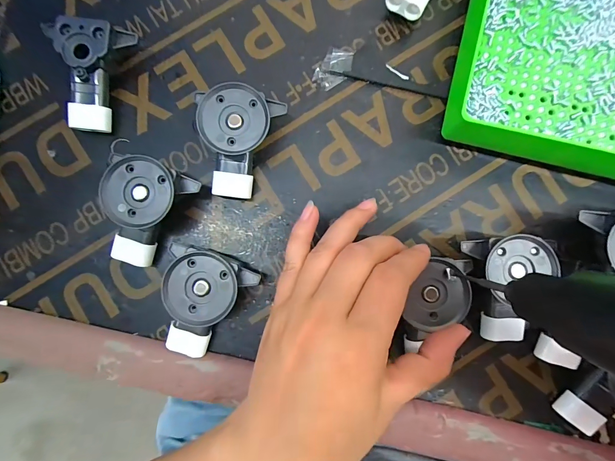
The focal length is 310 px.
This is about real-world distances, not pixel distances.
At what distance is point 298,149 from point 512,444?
23.3 cm

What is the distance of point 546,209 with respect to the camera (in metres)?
0.212

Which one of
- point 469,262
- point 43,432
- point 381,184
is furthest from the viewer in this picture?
point 43,432

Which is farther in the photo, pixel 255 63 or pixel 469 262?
pixel 255 63

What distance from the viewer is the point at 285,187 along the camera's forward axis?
0.692 ft

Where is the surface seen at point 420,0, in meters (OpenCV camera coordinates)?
(0.073, -0.148, 0.199)

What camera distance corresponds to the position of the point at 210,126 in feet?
0.606

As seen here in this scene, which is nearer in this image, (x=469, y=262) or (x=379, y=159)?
(x=469, y=262)

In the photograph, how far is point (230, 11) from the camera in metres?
0.219

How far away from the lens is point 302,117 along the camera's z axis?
0.704 ft

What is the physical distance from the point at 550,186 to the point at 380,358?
0.180 m

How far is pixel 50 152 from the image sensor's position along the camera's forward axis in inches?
8.24

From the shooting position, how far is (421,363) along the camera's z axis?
0.529 feet

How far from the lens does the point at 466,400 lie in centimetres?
20.2

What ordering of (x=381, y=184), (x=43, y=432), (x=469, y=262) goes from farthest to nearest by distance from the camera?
(x=43, y=432) > (x=381, y=184) > (x=469, y=262)

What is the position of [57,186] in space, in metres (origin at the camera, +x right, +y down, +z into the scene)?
(-0.170, -0.030, 0.207)

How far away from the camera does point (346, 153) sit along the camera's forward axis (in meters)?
0.213

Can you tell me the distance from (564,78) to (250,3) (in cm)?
22.0

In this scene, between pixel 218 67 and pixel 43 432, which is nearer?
pixel 218 67

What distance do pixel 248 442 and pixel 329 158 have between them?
0.171 metres

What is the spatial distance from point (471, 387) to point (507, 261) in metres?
0.088

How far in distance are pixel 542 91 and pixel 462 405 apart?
0.700 ft

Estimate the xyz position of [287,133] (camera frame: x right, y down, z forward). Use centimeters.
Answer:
(-1.4, -6.8, 21.4)
